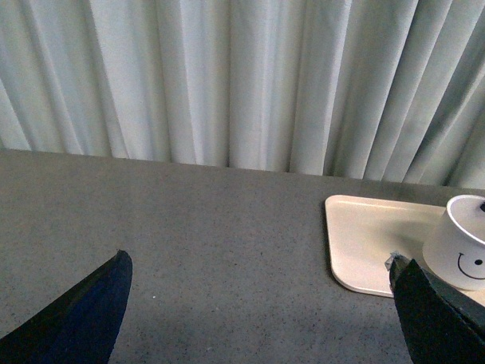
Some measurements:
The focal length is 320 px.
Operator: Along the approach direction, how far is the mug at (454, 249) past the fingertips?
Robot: 8.0 inches or so.
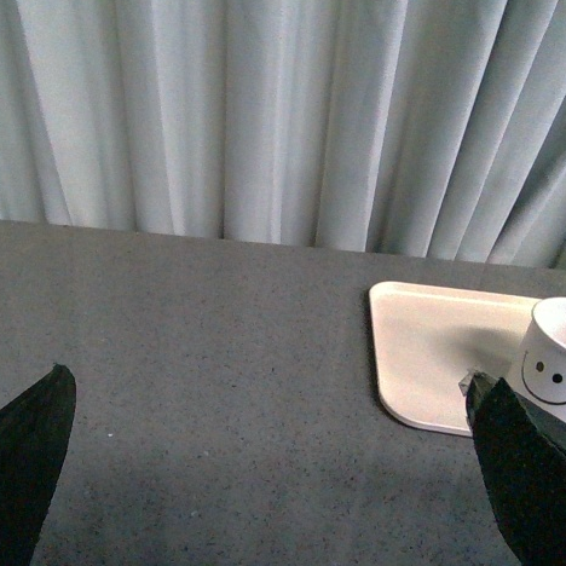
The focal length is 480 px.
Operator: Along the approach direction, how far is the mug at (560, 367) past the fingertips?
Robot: 8.0 inches or so.
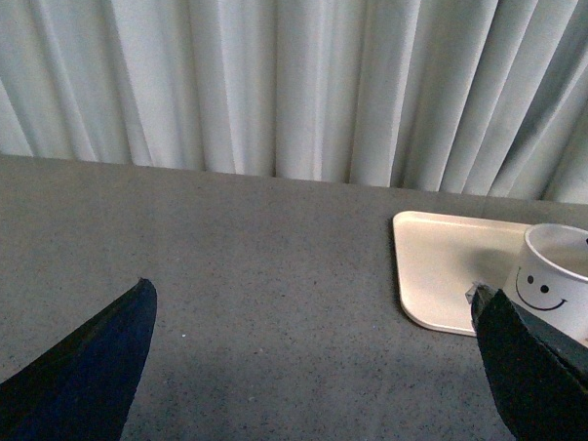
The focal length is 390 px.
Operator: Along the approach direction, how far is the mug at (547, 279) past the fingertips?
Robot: 8.0 inches or so.
